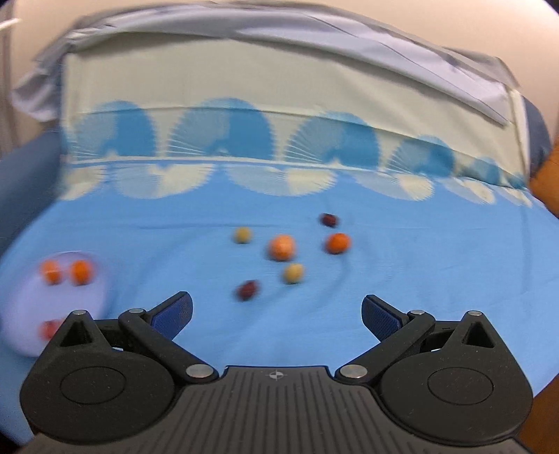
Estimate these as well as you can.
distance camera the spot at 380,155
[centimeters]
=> 67.7
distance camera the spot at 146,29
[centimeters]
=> 43.3
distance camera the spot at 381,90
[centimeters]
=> 59.5
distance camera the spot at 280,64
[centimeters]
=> 54.7
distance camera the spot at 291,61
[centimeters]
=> 54.6
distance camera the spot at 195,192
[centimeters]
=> 53.5
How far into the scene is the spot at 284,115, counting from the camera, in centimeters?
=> 60.7
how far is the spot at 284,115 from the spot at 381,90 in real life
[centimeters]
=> 28.1
